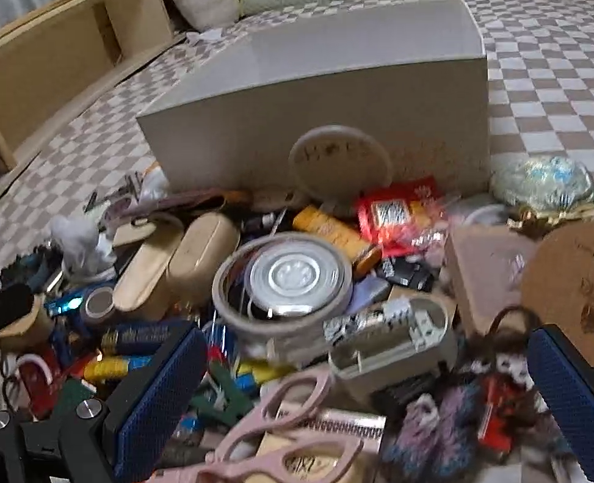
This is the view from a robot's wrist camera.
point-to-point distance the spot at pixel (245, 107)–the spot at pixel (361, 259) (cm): 14.6
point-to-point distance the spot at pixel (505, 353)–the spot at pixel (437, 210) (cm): 12.5
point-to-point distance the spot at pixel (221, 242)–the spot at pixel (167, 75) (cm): 74.3
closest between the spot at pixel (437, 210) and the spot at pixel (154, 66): spot at pixel (437, 210)
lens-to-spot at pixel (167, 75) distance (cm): 83.2
